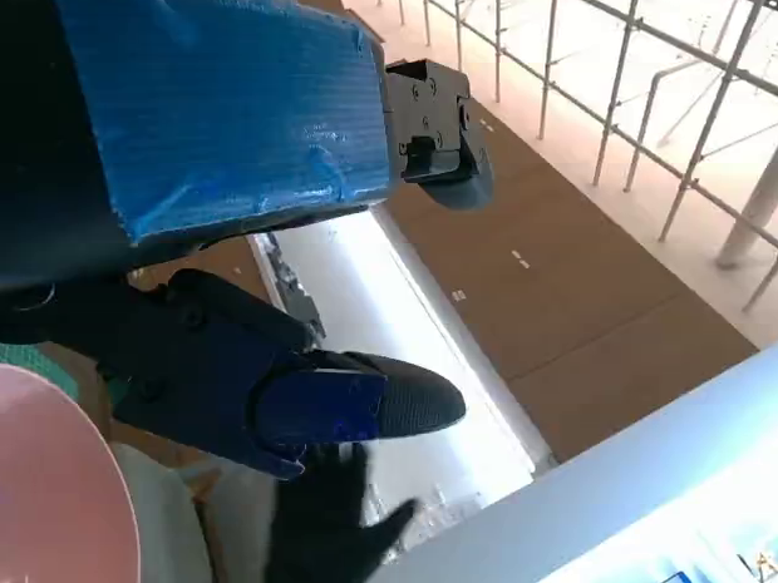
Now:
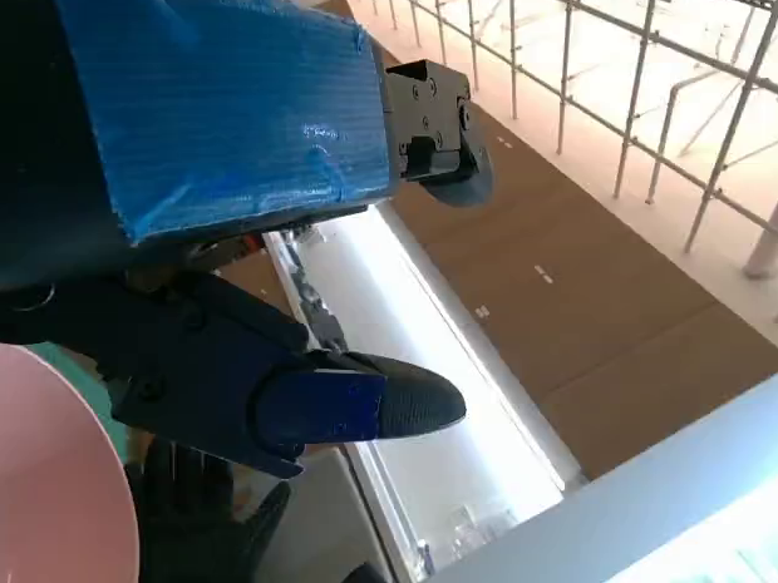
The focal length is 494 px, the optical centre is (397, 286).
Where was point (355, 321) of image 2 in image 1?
[331, 302]
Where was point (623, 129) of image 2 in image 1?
[604, 117]
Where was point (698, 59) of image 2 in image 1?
[680, 48]
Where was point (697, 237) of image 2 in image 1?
[672, 227]
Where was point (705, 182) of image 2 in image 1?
[682, 172]
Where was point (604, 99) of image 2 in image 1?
[586, 85]
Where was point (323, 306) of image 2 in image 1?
[298, 286]
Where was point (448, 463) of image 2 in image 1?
[421, 445]
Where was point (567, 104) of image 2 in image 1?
[550, 89]
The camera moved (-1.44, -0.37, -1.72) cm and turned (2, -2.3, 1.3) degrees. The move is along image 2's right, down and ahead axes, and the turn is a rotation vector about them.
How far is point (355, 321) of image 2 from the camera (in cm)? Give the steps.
Same point in image 1: (331, 302)
Lens distortion: small
Corrected for the turn = (331, 302) rotated by (-2, 2.3, -1.3) degrees = (352, 320)
Disparity in x = 352 − 355 = -3 px, too small to triangulate
Depth by eye ≈ 252.5 cm
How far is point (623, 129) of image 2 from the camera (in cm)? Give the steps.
Same point in image 1: (604, 117)
Lens distortion: small
Corrected for the turn = (604, 117) rotated by (-2, 2.3, -1.3) degrees = (621, 128)
Disparity in x = 621 − 623 = -2 px, too small to triangulate
Depth by eye ≈ 300.8 cm
